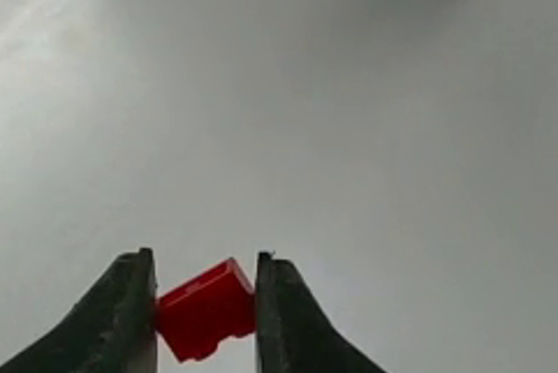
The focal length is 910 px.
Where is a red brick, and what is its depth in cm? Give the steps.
Pixel: (209, 309)
Edge pixels: (188, 280), (222, 340)
Span in pixels = √((222 − 188)² + (340 − 280)²) = 69 px
Physical span ≈ 1.2 cm
Distance = focal length × physical span / span in pixels = 910 × 1.2 / 69 = 15.8 cm
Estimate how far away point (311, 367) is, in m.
0.10
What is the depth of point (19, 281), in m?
0.29
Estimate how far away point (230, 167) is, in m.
0.33
